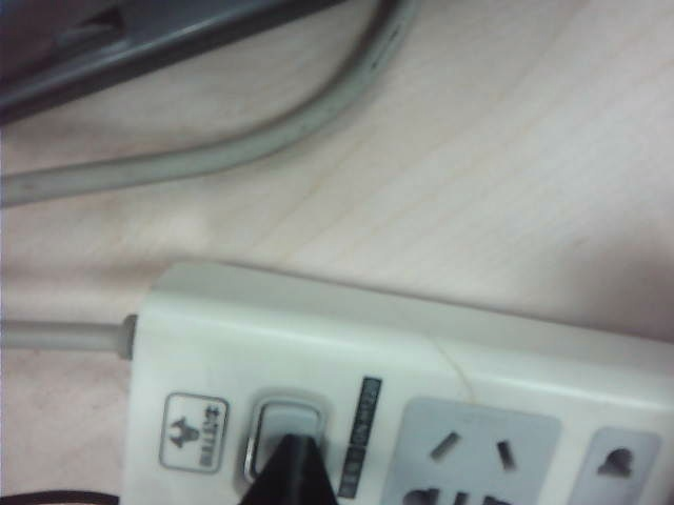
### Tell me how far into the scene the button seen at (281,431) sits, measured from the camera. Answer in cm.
9 cm.

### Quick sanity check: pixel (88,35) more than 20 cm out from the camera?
No.

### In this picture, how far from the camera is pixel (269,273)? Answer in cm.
12 cm.

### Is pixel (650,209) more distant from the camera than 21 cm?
No.

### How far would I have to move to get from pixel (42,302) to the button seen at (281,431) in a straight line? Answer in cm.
7 cm.

